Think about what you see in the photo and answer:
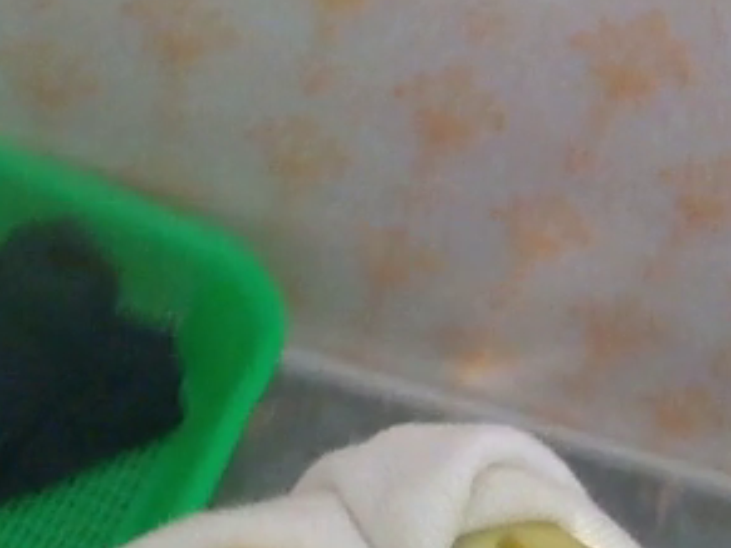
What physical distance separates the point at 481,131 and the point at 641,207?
0.098 metres

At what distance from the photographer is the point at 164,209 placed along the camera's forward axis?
59.1 centimetres

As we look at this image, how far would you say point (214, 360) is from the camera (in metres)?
0.578

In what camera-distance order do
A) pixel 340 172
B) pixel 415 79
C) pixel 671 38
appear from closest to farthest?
pixel 671 38 < pixel 415 79 < pixel 340 172

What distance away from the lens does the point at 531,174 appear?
52.8cm

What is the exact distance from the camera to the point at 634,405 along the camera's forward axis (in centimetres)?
65.5

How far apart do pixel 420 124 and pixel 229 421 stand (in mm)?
184

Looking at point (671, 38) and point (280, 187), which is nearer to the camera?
point (671, 38)

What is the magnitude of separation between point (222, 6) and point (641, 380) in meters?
0.353

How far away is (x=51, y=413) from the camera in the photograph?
0.560 m

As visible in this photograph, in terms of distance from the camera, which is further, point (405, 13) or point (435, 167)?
point (435, 167)

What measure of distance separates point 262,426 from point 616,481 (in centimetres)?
23.5

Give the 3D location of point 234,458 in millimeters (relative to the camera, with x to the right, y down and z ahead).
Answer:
(-78, 111, 609)

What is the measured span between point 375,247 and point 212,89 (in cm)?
13.8

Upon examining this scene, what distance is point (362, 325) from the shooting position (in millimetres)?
654

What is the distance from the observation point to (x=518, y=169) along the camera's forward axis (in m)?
0.527

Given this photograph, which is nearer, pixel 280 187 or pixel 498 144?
pixel 498 144

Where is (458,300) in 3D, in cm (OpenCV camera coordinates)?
(5.8, 1.6, 61.5)

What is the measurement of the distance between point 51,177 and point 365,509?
0.535 m

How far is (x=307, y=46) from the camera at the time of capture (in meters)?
0.496

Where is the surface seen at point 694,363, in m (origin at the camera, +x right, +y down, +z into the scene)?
(0.205, 0.055, 0.613)

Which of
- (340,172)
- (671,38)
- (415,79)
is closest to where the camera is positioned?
(671,38)

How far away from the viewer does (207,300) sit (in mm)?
587
